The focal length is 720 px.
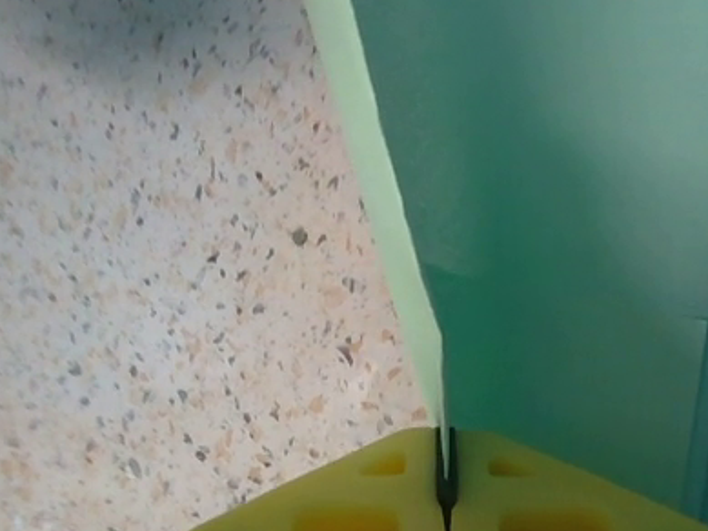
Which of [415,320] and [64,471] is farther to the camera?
[64,471]

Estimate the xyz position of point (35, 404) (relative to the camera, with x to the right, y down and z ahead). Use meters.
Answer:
(-0.075, 0.032, 0.181)

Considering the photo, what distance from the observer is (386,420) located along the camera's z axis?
120 mm

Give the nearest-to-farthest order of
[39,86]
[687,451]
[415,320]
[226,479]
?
[687,451] < [415,320] < [226,479] < [39,86]

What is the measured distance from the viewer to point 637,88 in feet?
0.320

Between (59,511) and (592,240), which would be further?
(59,511)

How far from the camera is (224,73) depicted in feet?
0.507

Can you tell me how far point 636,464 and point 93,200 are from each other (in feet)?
0.448

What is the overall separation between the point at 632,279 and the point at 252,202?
0.255 feet

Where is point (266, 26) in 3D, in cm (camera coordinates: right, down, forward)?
(-1.8, -5.0, 14.9)

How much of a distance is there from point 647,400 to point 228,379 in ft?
0.264

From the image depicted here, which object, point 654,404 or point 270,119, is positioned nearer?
point 654,404

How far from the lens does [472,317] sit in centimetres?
11.1

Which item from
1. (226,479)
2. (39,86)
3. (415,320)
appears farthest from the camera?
(39,86)

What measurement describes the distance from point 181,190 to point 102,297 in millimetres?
33

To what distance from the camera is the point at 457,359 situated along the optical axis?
11.2 cm

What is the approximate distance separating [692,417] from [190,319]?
9.9 centimetres

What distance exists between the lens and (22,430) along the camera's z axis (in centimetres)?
18.3

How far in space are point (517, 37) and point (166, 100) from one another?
8.8 cm

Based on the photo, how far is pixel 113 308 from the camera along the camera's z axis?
0.551 feet

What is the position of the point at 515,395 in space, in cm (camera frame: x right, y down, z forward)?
(2.4, 1.9, 10.5)

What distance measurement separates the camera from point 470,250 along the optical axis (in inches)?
4.42

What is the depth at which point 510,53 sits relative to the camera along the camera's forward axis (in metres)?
0.111
